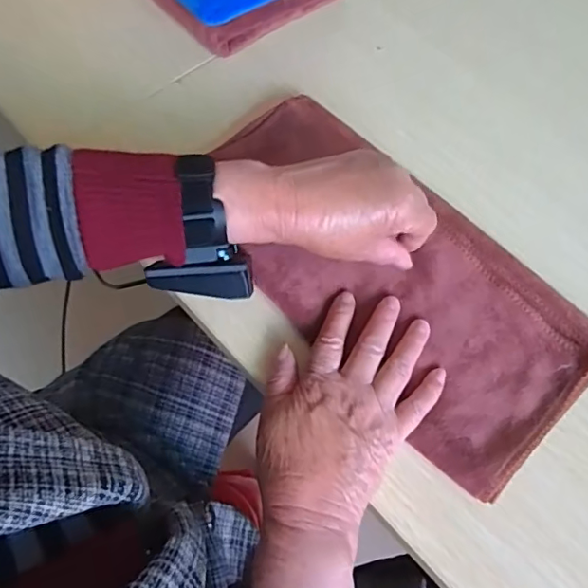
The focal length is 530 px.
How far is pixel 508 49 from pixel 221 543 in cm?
58.7

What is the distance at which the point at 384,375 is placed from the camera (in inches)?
13.84

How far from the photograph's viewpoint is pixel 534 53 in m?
0.587

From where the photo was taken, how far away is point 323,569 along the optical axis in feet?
0.950

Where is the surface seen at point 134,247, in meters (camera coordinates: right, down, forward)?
(-0.099, -0.029, 0.331)

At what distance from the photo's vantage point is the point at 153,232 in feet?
1.064

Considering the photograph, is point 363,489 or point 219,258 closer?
point 363,489

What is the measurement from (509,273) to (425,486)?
6.92 inches

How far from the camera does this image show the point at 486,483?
32.6 cm

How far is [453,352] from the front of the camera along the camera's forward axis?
377 mm

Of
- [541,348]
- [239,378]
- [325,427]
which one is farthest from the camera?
[239,378]

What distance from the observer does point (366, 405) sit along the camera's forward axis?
1.109 ft

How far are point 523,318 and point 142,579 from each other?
310mm

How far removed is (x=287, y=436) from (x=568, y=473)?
0.198 m

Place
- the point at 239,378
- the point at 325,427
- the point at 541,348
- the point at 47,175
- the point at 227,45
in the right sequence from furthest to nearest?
the point at 239,378 → the point at 227,45 → the point at 541,348 → the point at 325,427 → the point at 47,175

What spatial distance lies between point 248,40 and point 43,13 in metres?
0.244

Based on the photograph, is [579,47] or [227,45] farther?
[579,47]

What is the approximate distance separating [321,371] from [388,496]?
3.67 inches

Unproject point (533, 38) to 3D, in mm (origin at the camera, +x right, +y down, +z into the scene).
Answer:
(263, -280, 589)

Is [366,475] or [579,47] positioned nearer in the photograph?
[366,475]

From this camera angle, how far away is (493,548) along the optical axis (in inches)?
13.16

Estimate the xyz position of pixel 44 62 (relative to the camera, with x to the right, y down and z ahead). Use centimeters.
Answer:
(-27.1, -25.1, 58.8)

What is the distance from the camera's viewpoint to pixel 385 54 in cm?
59.2
